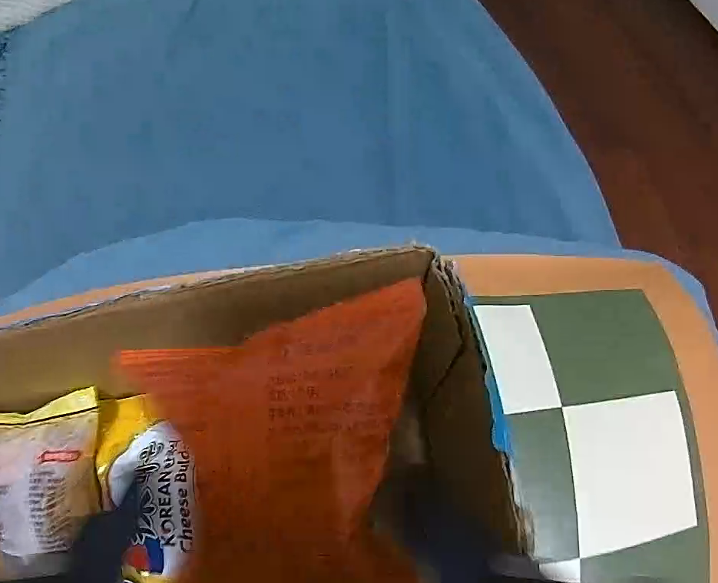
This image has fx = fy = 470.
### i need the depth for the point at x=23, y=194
72.5 cm

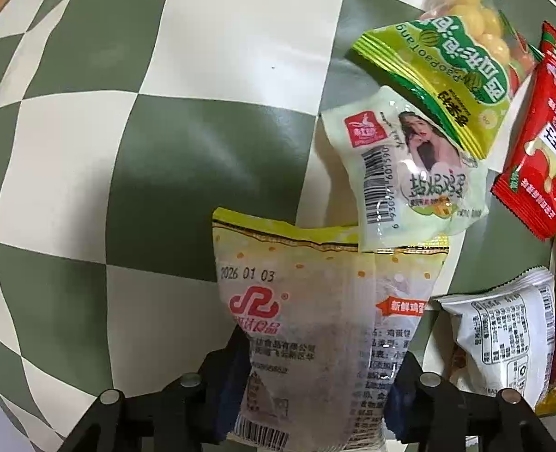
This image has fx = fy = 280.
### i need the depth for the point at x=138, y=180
12.3 cm

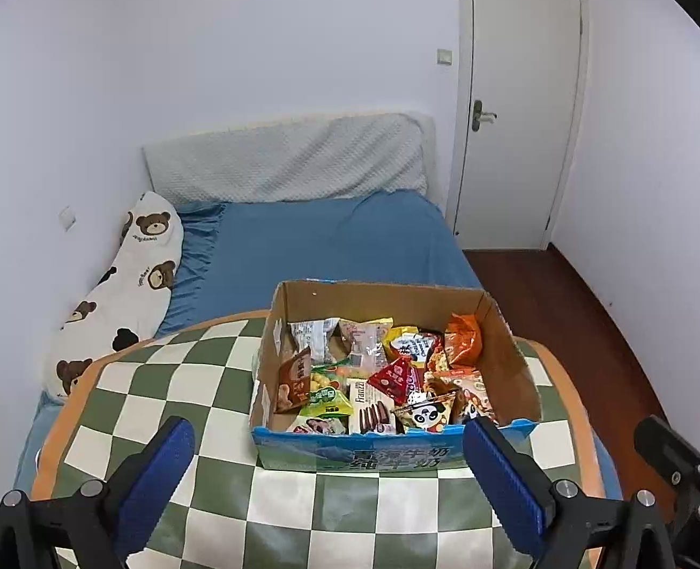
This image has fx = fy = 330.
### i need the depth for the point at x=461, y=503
32.4 cm

